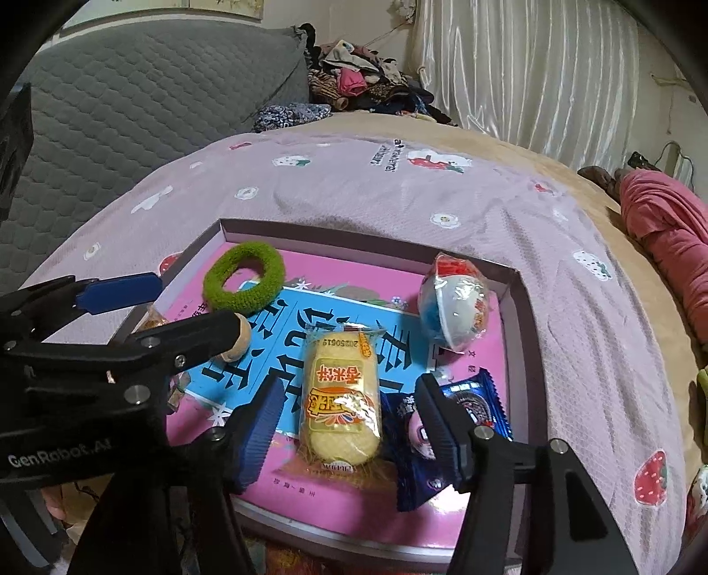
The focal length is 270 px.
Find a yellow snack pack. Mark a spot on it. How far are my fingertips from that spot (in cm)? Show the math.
Where the fingertips would meet: at (353, 384), depth ≈ 12.9 cm
Yellow snack pack: at (341, 398), depth ≈ 13.3 cm
Ahead = object depth - fingertip depth = 13.3 - 12.9 = 0.4 cm
Right of the fingertips ≈ -0.6 cm
Down from the fingertips ≈ 0.9 cm
Straight-line distance = √(ahead² + right² + down²) = √(0.4² + (-0.6)² + 0.9²) = 1.2 cm
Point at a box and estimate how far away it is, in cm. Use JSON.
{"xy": [527, 319], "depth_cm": 17.9}
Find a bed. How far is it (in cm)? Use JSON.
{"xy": [398, 195], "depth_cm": 33.9}
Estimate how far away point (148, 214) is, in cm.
32.5
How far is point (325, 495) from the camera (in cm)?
12.2
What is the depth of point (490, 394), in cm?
14.0
